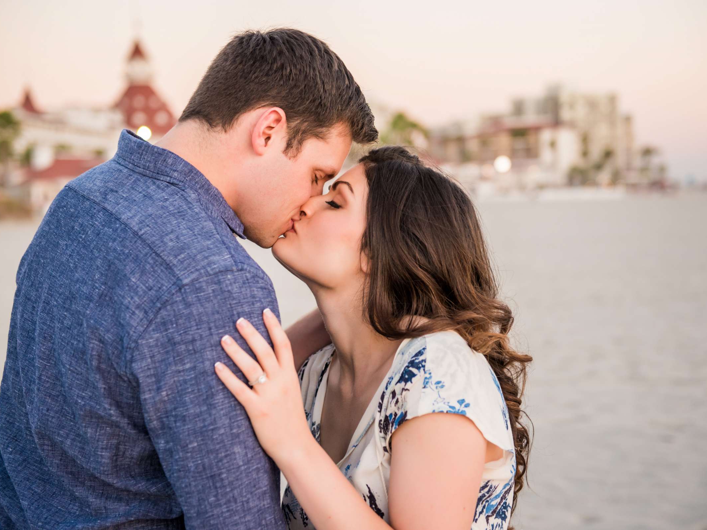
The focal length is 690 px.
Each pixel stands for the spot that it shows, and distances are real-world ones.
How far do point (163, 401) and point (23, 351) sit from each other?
446 mm

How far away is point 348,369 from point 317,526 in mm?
659

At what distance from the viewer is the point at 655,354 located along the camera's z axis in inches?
342

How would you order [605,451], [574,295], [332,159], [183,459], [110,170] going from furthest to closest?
[574,295] → [605,451] → [332,159] → [110,170] → [183,459]

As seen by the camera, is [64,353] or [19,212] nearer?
[64,353]

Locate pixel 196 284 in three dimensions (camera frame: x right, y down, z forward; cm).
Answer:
(-27, 3, 119)

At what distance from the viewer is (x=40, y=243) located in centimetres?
139

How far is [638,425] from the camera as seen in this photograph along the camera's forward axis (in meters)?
6.15

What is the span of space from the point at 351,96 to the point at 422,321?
1.99ft

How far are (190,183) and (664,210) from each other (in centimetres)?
5004

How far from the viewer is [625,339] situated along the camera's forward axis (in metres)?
9.47

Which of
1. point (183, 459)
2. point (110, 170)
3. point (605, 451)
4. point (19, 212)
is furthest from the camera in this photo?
point (19, 212)

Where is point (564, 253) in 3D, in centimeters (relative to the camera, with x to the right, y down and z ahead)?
(596, -31, 1954)

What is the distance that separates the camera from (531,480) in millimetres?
4951

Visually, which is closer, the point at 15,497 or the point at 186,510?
the point at 186,510

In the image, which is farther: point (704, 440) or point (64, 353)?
point (704, 440)

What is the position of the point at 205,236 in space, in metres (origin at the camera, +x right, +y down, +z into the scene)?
(-0.27, -0.05, 1.26)

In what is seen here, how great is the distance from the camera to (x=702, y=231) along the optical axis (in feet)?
91.4

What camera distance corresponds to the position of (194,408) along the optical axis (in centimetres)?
119

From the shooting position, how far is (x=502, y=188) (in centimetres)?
7482

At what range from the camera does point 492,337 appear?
178 centimetres

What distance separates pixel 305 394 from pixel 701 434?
4.99 metres

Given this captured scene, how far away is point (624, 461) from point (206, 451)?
492 centimetres
